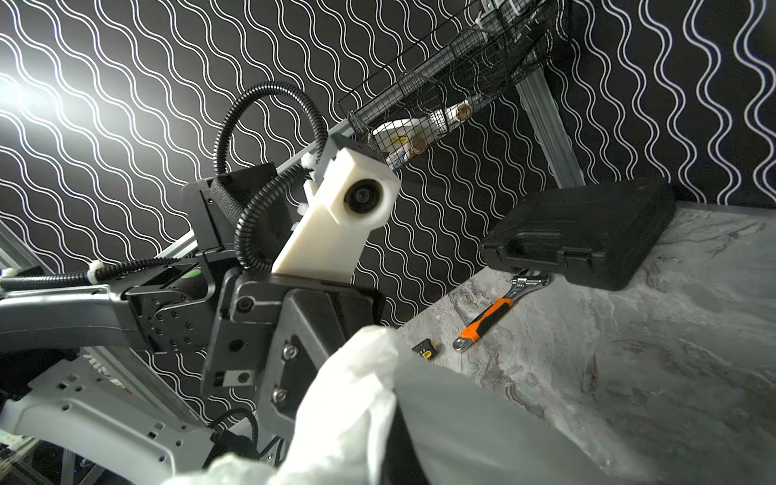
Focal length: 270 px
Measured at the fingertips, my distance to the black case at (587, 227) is 44.5 cm.
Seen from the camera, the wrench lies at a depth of 45.0 cm.
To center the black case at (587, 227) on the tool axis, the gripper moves 31.1 cm to the right and 7.9 cm down.
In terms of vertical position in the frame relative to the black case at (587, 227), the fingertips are further down.
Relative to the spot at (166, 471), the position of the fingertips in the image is higher.
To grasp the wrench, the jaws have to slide right.
